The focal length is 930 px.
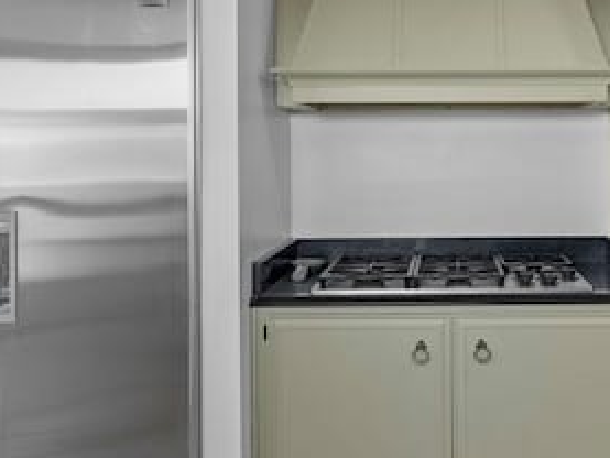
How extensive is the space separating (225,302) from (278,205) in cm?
68

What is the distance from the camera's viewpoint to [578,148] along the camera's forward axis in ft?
12.0

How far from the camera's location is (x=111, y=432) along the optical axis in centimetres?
309

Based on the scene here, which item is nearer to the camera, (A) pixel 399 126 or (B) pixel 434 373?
(B) pixel 434 373

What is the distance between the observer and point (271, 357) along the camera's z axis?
10.4 feet

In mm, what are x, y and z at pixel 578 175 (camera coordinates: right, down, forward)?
(1105, -215, 3666)

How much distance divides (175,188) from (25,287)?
0.56 m

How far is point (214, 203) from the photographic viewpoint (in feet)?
9.86

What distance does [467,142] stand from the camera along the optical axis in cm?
373

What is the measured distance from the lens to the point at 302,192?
3.84 meters

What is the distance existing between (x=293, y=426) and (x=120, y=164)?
40.4 inches

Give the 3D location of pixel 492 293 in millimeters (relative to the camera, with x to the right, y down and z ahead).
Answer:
(620, 217, 3060)

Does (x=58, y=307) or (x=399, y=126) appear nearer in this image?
(x=58, y=307)

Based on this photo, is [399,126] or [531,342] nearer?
[531,342]

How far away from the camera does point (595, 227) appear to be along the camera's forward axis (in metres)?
3.67

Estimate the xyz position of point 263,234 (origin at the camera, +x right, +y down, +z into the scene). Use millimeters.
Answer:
(-141, 16, 3355)

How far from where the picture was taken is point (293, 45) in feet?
11.6

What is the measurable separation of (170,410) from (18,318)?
21.6 inches

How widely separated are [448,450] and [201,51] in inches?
60.0

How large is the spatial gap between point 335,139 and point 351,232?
38cm

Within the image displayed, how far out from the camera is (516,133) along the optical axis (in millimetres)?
3701
